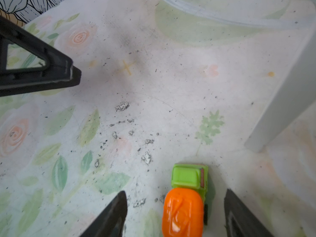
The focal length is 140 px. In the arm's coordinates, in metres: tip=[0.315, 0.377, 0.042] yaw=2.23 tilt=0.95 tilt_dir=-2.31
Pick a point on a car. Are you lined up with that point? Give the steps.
Car: pixel (184, 202)
Spot straight below the gripper: (174, 198)
Gap right in the image ~ 0.009 m
Gap up in the image ~ -0.002 m
Image right, in the arm's axes = (cos(yaw), sin(yaw)) = (cos(2.23), sin(2.23)) = (-0.612, 0.790)
Image up, in the arm's axes = (-sin(yaw), cos(yaw)) = (-0.790, -0.612)
Move = gap right * image right + gap up * image up = 0.009 * (-0.612, 0.790) + (-0.002) * (-0.790, -0.612) = (-0.004, 0.008) m
Target = tip + move = (0.315, 0.377) + (-0.004, 0.008) = (0.311, 0.385) m
Length of the move = sqrt((-0.004)**2 + 0.008**2) = 0.009 m
Lined up (within 0.02 m)? 0.009 < 0.02, so yes
